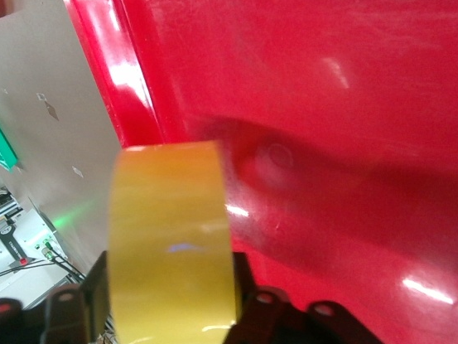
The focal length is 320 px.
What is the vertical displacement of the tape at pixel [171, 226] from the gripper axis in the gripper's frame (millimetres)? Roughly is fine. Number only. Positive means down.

-34

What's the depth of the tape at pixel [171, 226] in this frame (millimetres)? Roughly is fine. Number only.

128

